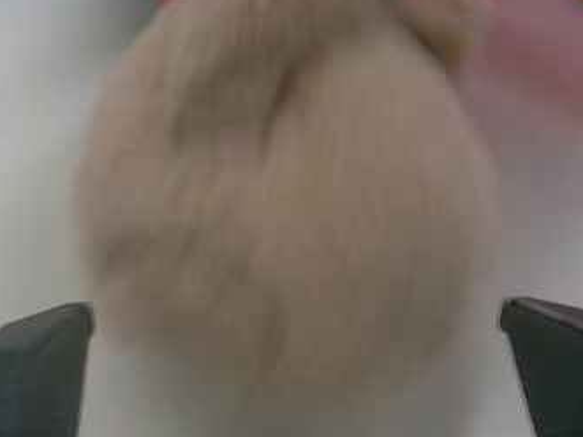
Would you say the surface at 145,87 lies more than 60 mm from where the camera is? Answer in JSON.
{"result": true}
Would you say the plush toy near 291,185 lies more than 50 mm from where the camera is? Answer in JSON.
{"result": true}
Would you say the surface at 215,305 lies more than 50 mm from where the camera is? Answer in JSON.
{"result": true}
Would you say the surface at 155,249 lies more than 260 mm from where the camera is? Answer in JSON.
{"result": false}
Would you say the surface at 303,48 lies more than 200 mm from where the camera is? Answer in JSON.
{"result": false}
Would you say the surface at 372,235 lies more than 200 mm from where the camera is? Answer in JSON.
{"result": false}
